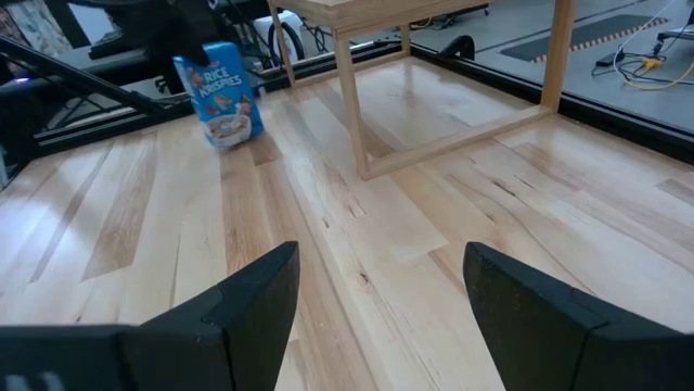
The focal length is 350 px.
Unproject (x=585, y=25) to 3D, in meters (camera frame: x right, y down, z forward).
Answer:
(2.607, -1.919, 3.836)

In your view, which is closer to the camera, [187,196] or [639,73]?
[187,196]

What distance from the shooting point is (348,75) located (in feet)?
1.032

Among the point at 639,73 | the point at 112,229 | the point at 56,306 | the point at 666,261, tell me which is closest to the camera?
the point at 666,261

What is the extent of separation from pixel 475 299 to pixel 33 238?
506 mm

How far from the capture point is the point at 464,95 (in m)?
0.519

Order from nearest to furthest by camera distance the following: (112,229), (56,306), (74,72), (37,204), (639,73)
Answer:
(56,306) < (112,229) < (37,204) < (74,72) < (639,73)

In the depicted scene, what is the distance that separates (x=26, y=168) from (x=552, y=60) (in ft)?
2.648

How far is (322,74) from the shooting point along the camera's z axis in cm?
70.2

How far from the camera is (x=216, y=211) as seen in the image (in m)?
0.382

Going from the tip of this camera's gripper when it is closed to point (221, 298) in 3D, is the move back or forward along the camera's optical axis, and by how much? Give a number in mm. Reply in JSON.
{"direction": "back", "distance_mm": 40}

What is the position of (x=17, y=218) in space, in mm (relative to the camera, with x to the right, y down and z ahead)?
(-429, 25, 448)

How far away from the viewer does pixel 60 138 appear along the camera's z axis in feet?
2.107

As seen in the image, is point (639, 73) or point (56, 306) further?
point (639, 73)

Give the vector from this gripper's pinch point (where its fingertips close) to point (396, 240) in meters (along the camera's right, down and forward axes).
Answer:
(0.029, 0.016, 0.185)

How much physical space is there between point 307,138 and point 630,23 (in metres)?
4.699

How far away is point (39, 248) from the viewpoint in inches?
15.09

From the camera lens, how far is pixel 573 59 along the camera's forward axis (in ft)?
10.307

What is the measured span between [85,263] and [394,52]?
66.2 centimetres

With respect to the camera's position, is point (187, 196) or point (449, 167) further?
point (187, 196)

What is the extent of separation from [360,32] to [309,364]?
0.257 metres

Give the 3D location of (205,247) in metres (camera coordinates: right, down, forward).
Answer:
(-0.137, 0.046, 0.334)

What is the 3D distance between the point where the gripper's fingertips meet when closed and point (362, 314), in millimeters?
146

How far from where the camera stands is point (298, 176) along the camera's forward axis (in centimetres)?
41.1

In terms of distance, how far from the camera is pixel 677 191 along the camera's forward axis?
0.283 m

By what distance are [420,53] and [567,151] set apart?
434 mm

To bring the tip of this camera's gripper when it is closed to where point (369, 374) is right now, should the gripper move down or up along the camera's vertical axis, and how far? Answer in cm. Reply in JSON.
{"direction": "down", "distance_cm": 8.5}
